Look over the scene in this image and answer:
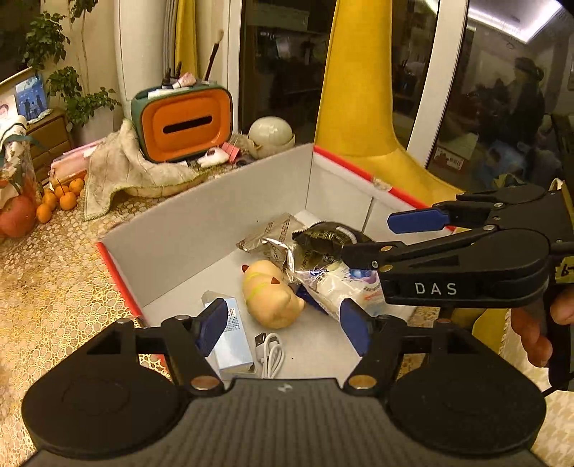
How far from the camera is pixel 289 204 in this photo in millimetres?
372

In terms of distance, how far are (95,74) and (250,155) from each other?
5.003 feet

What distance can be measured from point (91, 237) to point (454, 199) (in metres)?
0.764

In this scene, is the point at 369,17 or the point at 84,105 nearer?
the point at 369,17

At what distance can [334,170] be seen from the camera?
328mm

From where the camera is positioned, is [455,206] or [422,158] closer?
[455,206]

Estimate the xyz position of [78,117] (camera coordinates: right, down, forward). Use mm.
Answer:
(-1139, -674, 1043)

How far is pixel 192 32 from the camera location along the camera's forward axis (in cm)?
109.0

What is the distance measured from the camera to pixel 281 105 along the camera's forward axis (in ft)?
6.789

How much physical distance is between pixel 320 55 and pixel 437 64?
159.0 cm

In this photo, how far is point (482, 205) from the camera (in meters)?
0.147

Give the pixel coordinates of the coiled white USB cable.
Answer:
(271, 350)

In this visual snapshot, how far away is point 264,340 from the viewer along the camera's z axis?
24.8cm

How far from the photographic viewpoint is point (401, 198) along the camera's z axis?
27.6 cm

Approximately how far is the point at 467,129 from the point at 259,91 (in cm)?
138.4

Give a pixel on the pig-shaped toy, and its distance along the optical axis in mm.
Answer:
(271,298), 238 mm

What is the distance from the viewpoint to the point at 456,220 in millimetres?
171

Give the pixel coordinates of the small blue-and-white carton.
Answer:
[231, 334]

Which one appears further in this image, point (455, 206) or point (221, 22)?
point (221, 22)

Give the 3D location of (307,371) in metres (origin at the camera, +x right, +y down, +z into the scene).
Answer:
(0.023, 0.127, 0.235)
